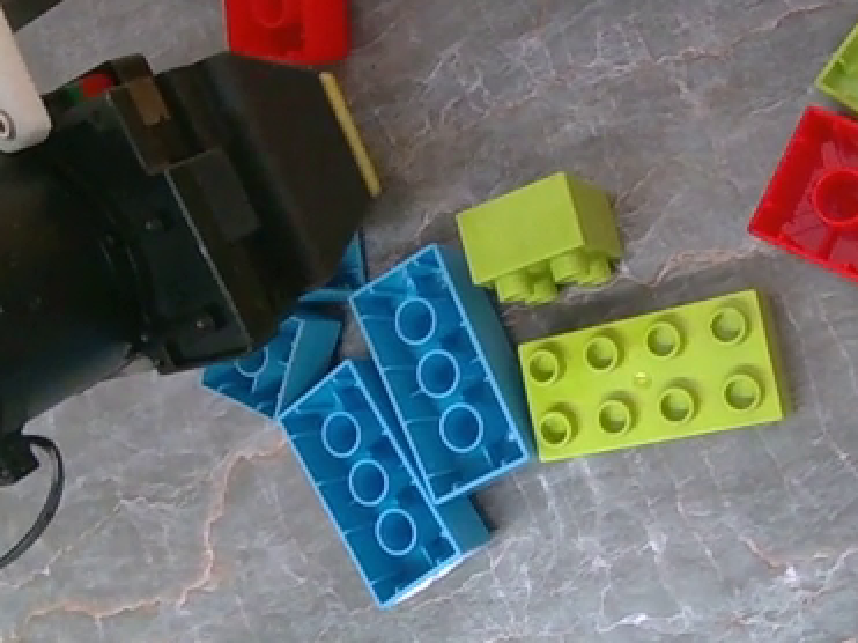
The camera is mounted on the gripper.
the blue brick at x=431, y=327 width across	1.4 in
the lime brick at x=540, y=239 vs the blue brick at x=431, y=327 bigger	the blue brick
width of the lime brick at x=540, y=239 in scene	1.1 in
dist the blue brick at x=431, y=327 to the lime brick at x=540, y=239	1.9 in
